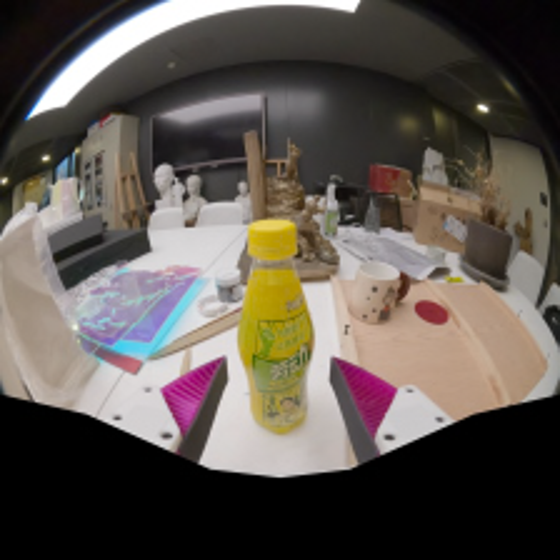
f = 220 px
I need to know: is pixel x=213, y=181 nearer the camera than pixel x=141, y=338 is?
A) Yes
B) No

B

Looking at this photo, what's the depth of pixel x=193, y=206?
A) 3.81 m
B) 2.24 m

B

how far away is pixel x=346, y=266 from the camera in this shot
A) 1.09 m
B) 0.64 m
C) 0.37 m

B

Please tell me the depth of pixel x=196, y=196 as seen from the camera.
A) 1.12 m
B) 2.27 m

B

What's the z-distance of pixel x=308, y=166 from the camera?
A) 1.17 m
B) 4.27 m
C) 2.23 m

C

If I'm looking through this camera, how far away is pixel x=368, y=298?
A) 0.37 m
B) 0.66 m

A

